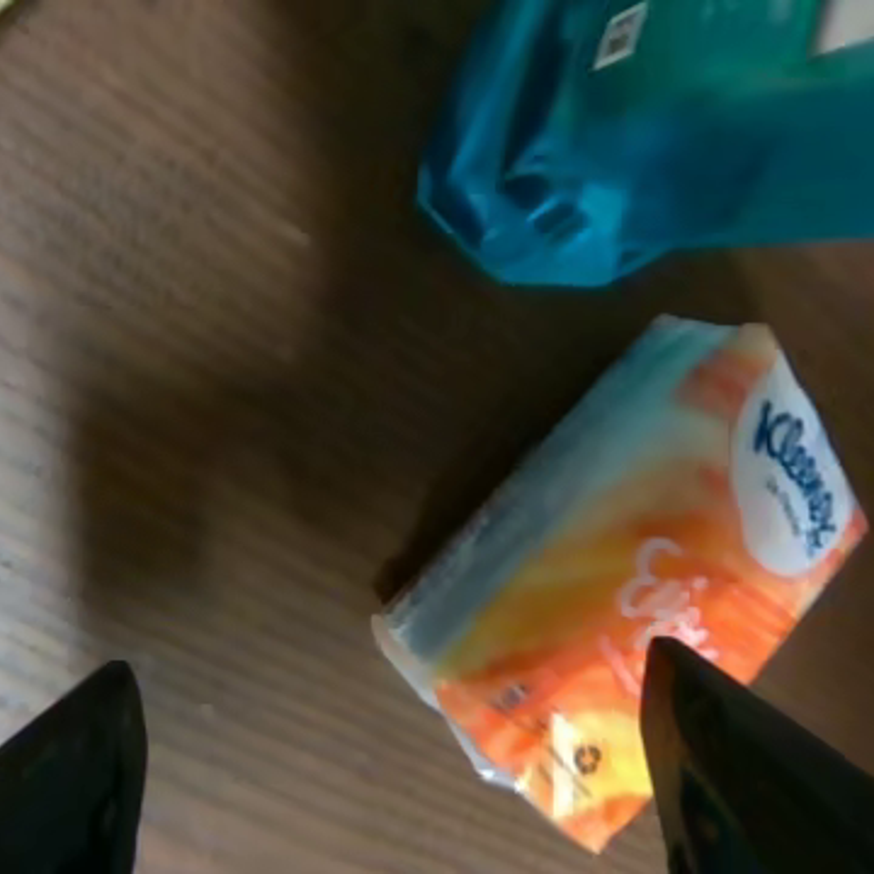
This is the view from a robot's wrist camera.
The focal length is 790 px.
1. Would you say the claw sits to the right of the teal pouch? Write 1 for yes and 0 for no.
0
2. Considering only horizontal position, should the orange Kleenex pack be moved right or left to be centred in the frame?
Left.
3. Picture-wise, does getting the orange Kleenex pack to the teal pouch require moving it down or up?
Up.
4. Camera-relative depth: does the teal pouch move closer or farther to get to the orange Kleenex pack?
Farther.
